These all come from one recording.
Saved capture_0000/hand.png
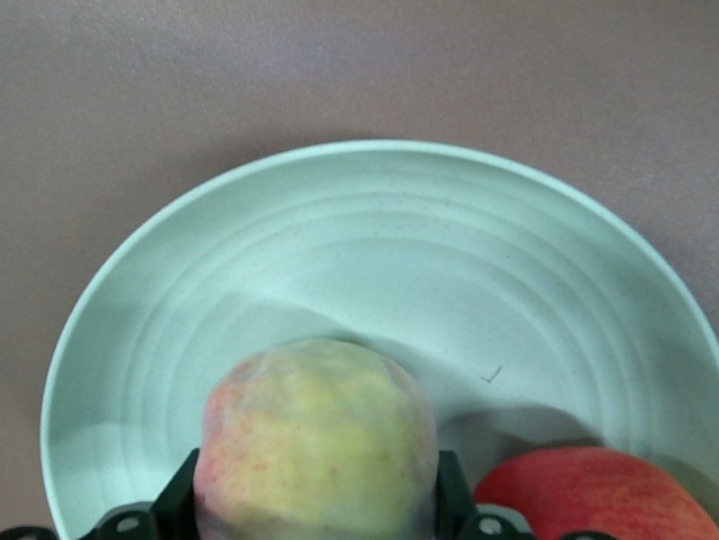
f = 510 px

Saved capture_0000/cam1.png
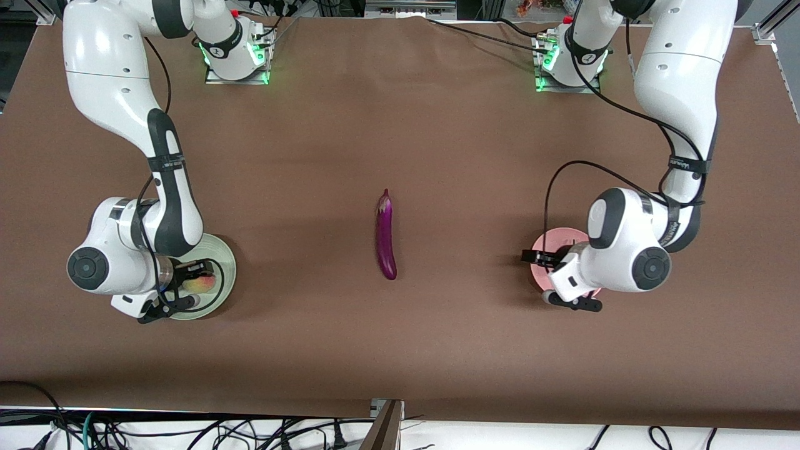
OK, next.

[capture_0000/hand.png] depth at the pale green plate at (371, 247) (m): 0.166
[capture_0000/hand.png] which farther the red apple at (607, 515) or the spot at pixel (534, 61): spot at pixel (534, 61)
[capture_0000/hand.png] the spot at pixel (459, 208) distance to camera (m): 0.157
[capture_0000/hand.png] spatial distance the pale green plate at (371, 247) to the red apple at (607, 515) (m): 0.102
